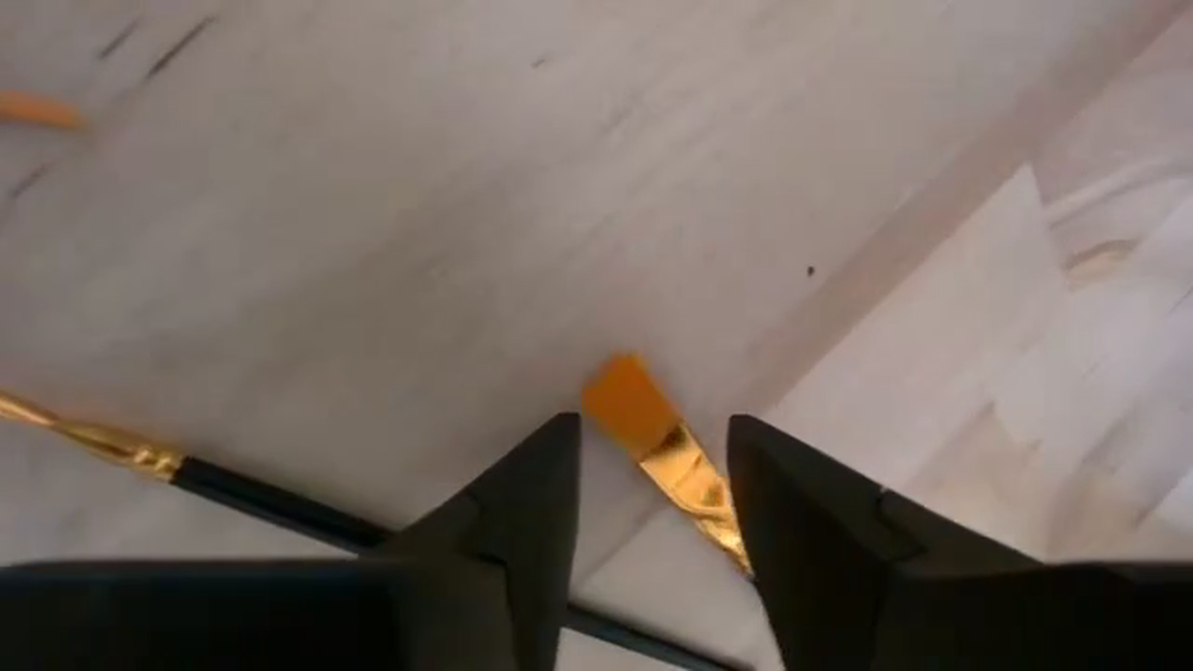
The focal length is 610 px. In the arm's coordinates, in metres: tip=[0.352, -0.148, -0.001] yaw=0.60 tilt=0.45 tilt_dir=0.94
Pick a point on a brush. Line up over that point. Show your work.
Brush: pixel (657, 446)
Spot straight below the gripper: (647, 439)
Offset right in the picture: about 0.002 m
Offset up in the picture: about -0.002 m
Picture right, in the arm's axes = (cos(yaw), sin(yaw)) = (cos(0.60), sin(0.60)) = (0.825, 0.565)
Picture up, in the arm's axes = (-sin(yaw), cos(yaw)) = (-0.565, 0.825)
Move = offset right * picture right + offset up * picture up = 0.002 * (0.825, 0.565) + (-0.002) * (-0.565, 0.825) = (0.003, -0.001) m
Goal = tip + move = (0.352, -0.148) + (0.003, -0.001) = (0.355, -0.149) m
Distance to move = sqrt(0.003^2 + (-0.001)^2) = 0.003 m
Lined up before moving (within 0.02 m)? 0.003 < 0.02, so yes
